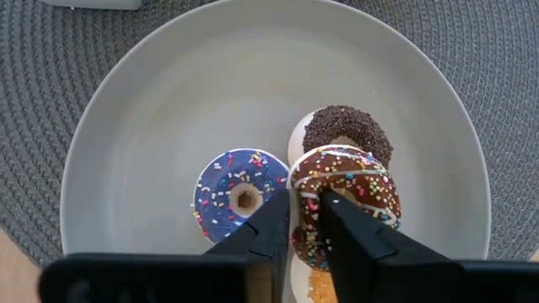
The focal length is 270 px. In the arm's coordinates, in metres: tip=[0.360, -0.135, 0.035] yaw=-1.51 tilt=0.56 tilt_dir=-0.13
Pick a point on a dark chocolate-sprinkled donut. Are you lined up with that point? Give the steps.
Dark chocolate-sprinkled donut: at (347, 132)
Where the gripper would land: (297, 202)
Error right in the picture ≈ 0.026 m
Error up in the picture ≈ 0.032 m
Picture right, in the arm's axes = (cos(yaw), sin(yaw)) = (cos(-1.51), sin(-1.51)) = (0.061, -0.998)
Picture up, in the arm's axes = (-sin(yaw), cos(yaw)) = (0.998, 0.061)
Move = error right × picture right + error up × picture up = 0.026 × (0.061, -0.998) + 0.032 × (0.998, 0.061) = (0.034, -0.024) m
Goal = tip + move = (0.360, -0.135) + (0.034, -0.024) = (0.394, -0.159) m
Length of the move = √(0.034² + (-0.024)²) = 0.042 m
Lined up (within 0.02 m)? 0.042 ≥ 0.02, so no
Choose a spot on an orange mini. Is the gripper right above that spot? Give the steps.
Orange mini: at (320, 289)
Where the gripper would land: (297, 202)
Error right in the picture ≈ 0.010 m
Error up in the picture ≈ -0.035 m
Picture right, in the arm's axes = (cos(yaw), sin(yaw)) = (cos(-1.51), sin(-1.51)) = (0.061, -0.998)
Picture up, in the arm's axes = (-sin(yaw), cos(yaw)) = (0.998, 0.061)
Move = error right × picture right + error up × picture up = 0.010 × (0.061, -0.998) + (-0.035) × (0.998, 0.061) = (-0.034, -0.012) m
Goal = tip + move = (0.360, -0.135) + (-0.034, -0.012) = (0.326, -0.147) m
Length of the move = √((-0.034)² + (-0.012)²) = 0.036 m
Lined up (within 0.02 m)? 0.036 ≥ 0.02, so no
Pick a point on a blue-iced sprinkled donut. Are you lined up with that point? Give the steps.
Blue-iced sprinkled donut: at (237, 193)
Where the gripper would land: (297, 202)
Error right in the picture ≈ -0.024 m
Error up in the picture ≈ 0.004 m
Picture right, in the arm's axes = (cos(yaw), sin(yaw)) = (cos(-1.51), sin(-1.51)) = (0.061, -0.998)
Picture up, in the arm's axes = (-sin(yaw), cos(yaw)) = (0.998, 0.061)
Move = error right × picture right + error up × picture up = -0.024 × (0.061, -0.998) + 0.004 × (0.998, 0.061) = (0.003, 0.024) m
Goal = tip + move = (0.360, -0.135) + (0.003, 0.024) = (0.363, -0.111) m
Length of the move = √(0.003² + 0.024²) = 0.024 m
Lined up (within 0.02 m)? 0.024 ≥ 0.02, so no
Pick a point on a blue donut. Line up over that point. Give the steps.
Blue donut: at (217, 198)
Where the gripper would land: (297, 202)
Error right in the picture ≈ -0.033 m
Error up in the picture ≈ 0.002 m
Picture right, in the arm's axes = (cos(yaw), sin(yaw)) = (cos(-1.51), sin(-1.51)) = (0.061, -0.998)
Picture up, in the arm's axes = (-sin(yaw), cos(yaw)) = (0.998, 0.061)
Move = error right × picture right + error up × picture up = -0.033 × (0.061, -0.998) + 0.002 × (0.998, 0.061) = (0.000, 0.033) m
Goal = tip + move = (0.360, -0.135) + (0.000, 0.033) = (0.360, -0.102) m
Length of the move = √(0.000² + 0.033²) = 0.033 m
Lined up already (within 0.02 m)? 0.033 ≥ 0.02, so no
